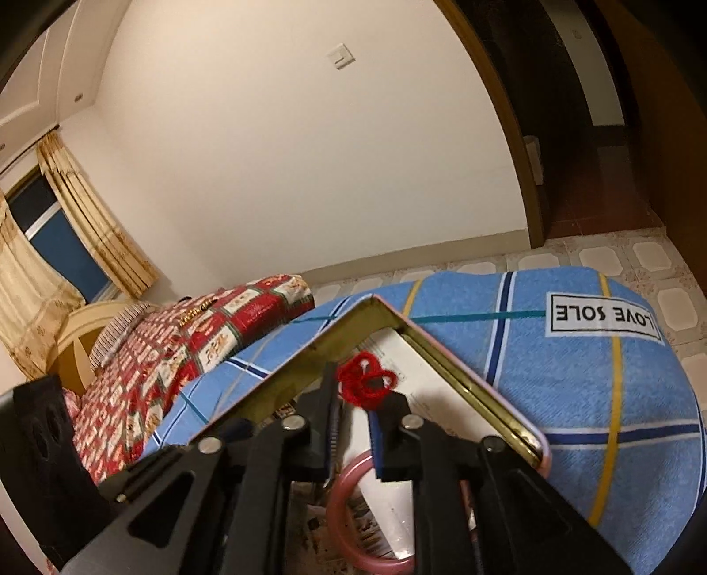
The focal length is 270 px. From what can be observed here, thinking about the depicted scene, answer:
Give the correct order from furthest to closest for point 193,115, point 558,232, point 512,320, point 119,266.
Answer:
point 119,266 → point 193,115 → point 558,232 → point 512,320

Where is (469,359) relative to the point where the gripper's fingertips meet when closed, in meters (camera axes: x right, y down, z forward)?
(0.074, -0.002, 0.020)

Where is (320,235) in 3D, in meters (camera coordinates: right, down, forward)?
(-0.135, -0.363, 1.434)

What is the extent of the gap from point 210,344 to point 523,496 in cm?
47.0

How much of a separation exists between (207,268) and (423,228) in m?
1.836

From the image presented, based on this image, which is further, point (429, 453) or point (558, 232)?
point (558, 232)

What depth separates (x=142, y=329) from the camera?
1.122 m

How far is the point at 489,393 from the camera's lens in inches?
3.53

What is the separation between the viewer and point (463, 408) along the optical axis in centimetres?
12.5

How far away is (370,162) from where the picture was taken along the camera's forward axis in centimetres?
103.0

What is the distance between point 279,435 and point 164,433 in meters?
0.316

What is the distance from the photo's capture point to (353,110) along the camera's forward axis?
34.61 inches

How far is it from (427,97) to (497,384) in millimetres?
1017

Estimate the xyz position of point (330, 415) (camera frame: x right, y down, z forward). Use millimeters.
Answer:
(-5, 39, 88)

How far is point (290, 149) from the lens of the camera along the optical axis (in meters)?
1.103

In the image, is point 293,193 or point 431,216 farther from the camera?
point 293,193

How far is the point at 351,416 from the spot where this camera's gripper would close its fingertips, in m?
0.053

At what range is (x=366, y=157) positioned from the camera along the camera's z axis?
101.7cm

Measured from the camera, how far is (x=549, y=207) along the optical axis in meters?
1.123

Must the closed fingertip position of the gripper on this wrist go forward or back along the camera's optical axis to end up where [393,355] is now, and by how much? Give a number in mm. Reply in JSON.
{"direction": "forward", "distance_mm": 56}

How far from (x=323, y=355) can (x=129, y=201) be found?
2.406m

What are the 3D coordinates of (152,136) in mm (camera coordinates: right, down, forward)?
(-1325, -1140, 1238)

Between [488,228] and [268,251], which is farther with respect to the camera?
[268,251]

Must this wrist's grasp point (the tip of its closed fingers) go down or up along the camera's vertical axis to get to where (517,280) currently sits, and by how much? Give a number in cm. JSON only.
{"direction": "up", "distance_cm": 5.2}

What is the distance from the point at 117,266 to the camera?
151.7 centimetres

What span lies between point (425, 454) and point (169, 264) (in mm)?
2434

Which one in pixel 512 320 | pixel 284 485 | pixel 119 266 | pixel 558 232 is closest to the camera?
pixel 284 485
